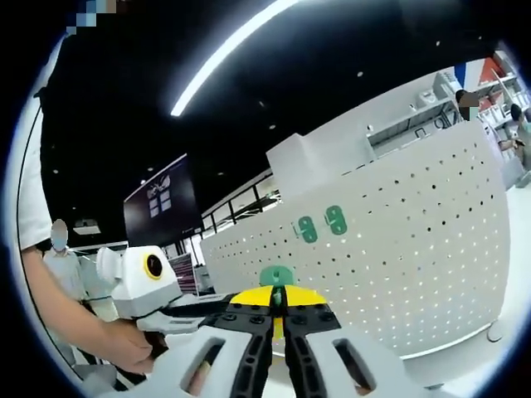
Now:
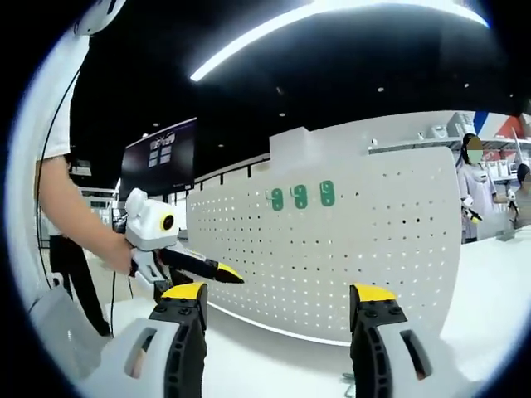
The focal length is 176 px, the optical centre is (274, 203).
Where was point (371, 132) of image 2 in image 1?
[364, 119]
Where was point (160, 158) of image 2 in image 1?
[161, 206]
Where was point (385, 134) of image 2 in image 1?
[378, 117]
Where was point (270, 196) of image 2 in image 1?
[298, 227]
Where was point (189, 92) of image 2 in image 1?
[174, 128]
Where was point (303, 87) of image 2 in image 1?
[285, 93]
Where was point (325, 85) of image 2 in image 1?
[306, 86]
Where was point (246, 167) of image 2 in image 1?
[251, 188]
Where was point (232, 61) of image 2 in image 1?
[208, 87]
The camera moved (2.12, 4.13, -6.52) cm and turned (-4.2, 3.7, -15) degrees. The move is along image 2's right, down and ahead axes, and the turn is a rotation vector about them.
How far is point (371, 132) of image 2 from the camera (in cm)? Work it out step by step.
In image 1: (364, 119)
Lens distortion: too large to triangulate
Estimated depth ~ 234.0 cm
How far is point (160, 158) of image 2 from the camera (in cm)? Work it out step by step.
In image 1: (161, 206)
Lens distortion: too large to triangulate
Estimated depth ~ 71.3 cm
